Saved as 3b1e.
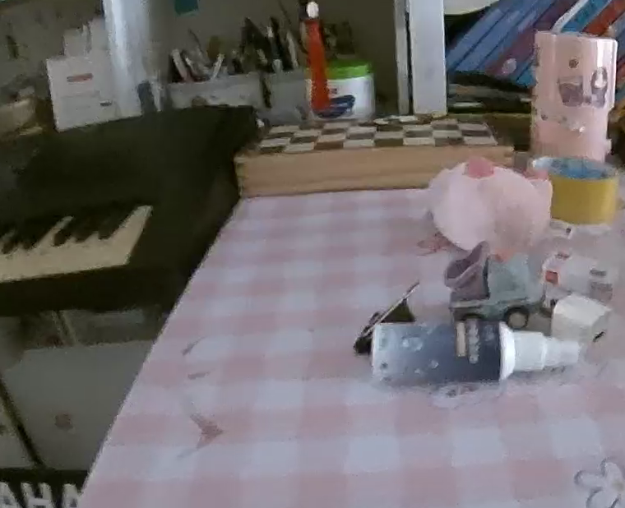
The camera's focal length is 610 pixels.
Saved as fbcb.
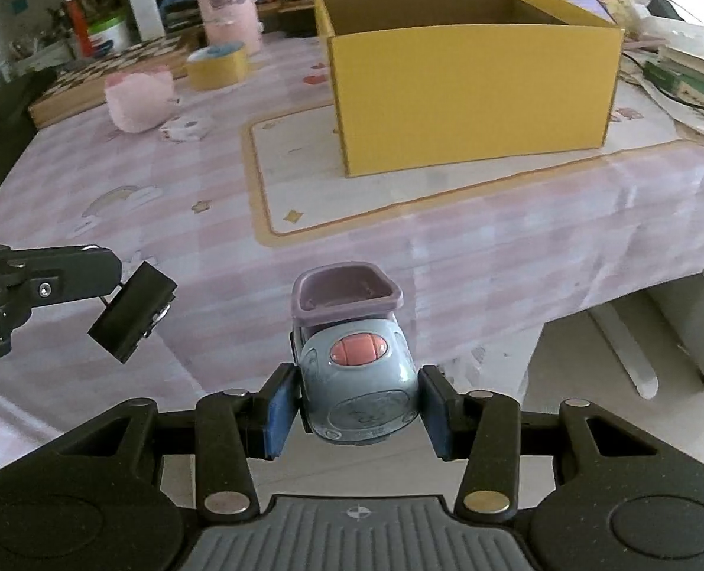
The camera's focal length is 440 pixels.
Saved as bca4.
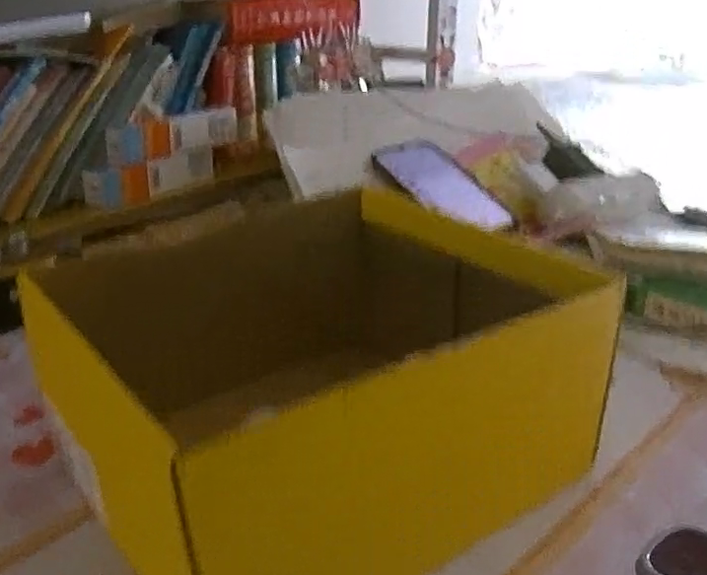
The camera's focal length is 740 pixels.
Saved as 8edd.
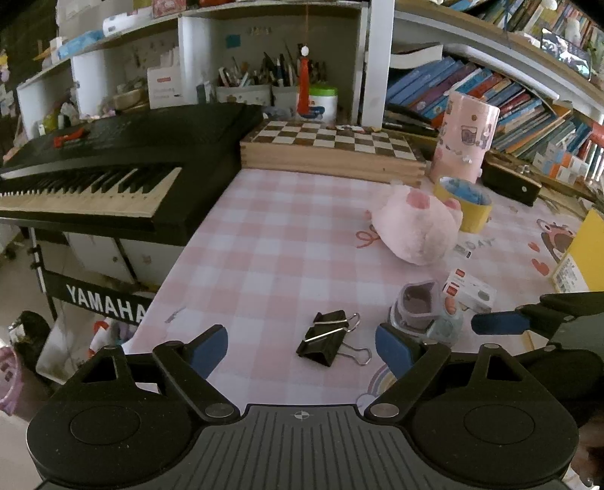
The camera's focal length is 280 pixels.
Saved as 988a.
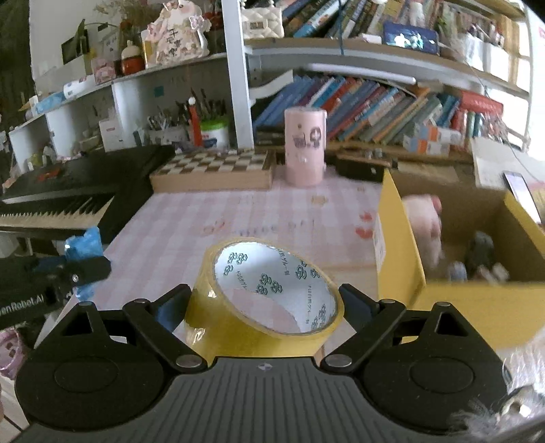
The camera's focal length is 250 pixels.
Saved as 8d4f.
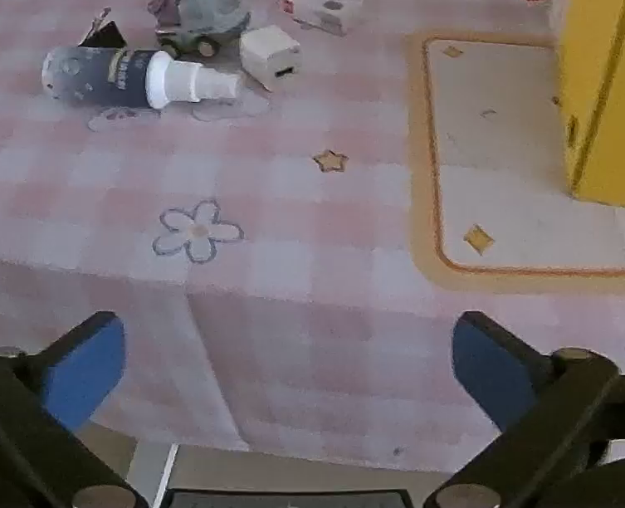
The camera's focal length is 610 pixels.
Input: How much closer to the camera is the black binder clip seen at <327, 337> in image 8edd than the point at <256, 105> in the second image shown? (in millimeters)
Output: 264mm
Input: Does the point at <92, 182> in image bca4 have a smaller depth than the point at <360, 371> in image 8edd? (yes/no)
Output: no
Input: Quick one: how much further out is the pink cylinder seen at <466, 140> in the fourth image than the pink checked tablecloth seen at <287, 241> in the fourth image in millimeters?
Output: 49mm
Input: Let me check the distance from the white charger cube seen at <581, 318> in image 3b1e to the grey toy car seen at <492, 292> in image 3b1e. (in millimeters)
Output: 57mm
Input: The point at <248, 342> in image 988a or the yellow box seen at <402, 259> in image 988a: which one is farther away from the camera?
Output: the yellow box seen at <402, 259> in image 988a
